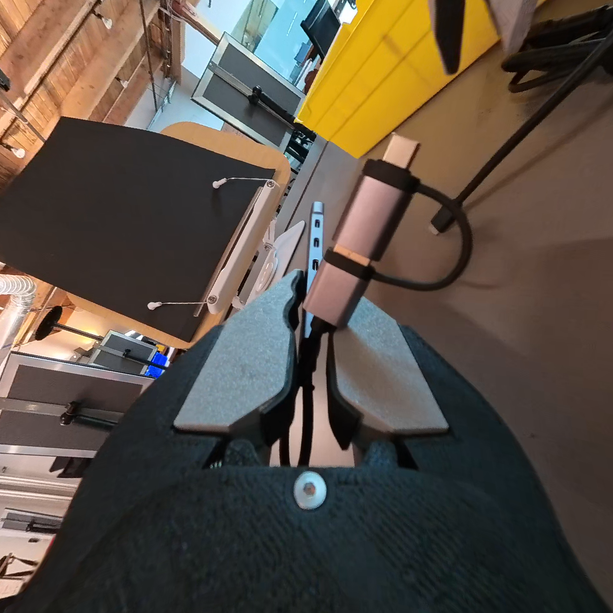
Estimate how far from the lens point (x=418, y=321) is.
Somewhere near 177 mm.

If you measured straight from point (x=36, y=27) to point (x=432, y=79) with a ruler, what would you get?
Close to 5058 mm.

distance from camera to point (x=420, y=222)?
Somewhere near 216 mm.

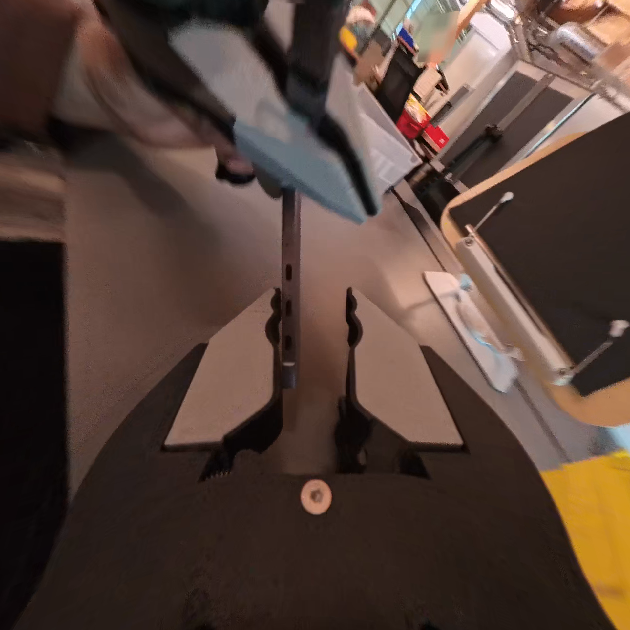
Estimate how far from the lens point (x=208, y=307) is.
Somewhere near 174 mm.

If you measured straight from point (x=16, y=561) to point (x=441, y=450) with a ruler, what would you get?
Close to 136 mm.

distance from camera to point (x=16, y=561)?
Somewhere near 84 mm.

